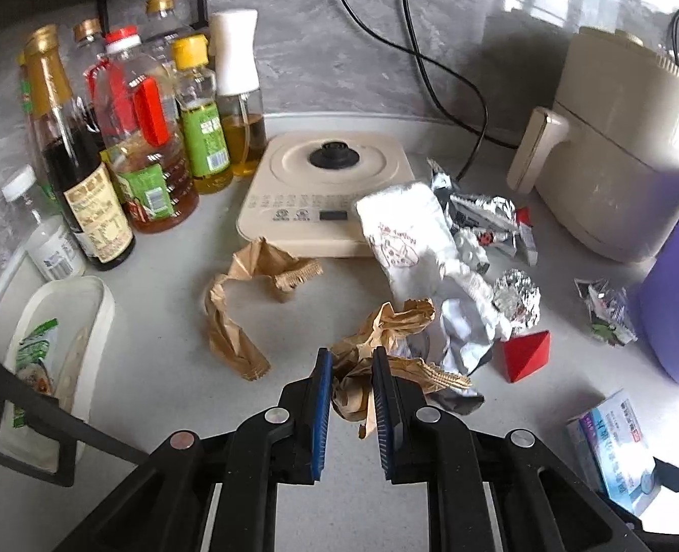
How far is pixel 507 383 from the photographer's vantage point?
7.41 inches

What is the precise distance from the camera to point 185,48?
21.2 cm

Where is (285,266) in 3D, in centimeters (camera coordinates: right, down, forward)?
(-3.9, -0.7, 21.9)

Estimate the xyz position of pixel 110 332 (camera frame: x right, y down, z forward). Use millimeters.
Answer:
(-195, 47, 209)

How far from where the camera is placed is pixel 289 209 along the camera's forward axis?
0.269m

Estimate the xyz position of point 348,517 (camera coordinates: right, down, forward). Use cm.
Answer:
(0.4, 13.4, 13.5)

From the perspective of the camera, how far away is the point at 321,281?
250mm

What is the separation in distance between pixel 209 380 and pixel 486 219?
0.245 metres

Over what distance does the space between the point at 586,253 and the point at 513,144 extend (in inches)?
8.07

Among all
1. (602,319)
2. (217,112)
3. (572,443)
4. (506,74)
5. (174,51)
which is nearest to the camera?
(572,443)

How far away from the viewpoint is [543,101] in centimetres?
33.9

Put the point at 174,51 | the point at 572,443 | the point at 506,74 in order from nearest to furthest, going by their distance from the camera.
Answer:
the point at 572,443
the point at 174,51
the point at 506,74

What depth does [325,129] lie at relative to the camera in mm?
388

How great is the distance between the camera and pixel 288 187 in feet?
0.964

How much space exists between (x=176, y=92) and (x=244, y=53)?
0.085 m

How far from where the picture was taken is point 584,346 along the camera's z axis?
20.3cm

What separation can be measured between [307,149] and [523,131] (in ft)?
1.088

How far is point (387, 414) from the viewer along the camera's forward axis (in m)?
0.079

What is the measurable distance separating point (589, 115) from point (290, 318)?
0.366 m

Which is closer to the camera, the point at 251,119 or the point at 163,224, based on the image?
the point at 163,224

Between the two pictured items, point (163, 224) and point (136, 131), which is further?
point (163, 224)

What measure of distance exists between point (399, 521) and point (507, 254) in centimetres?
25.3
